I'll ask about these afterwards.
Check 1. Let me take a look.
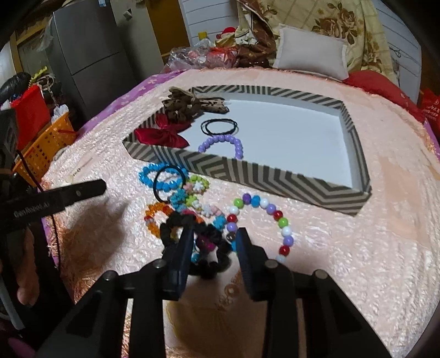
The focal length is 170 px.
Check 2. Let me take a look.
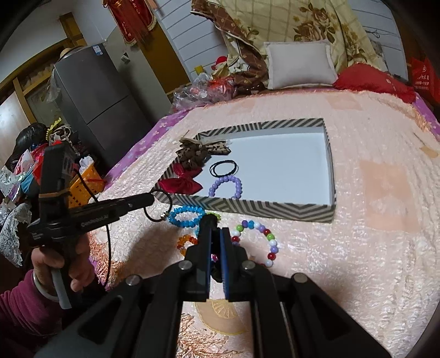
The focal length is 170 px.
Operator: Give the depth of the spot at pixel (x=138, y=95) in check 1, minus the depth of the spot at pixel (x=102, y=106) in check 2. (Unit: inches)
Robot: -20 inches
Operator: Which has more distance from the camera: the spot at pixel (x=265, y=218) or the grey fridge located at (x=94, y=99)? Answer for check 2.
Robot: the grey fridge located at (x=94, y=99)
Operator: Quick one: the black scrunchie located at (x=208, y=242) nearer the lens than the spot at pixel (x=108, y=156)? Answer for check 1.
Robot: yes
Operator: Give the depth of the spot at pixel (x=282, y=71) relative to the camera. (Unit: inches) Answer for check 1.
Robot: approximately 19 inches
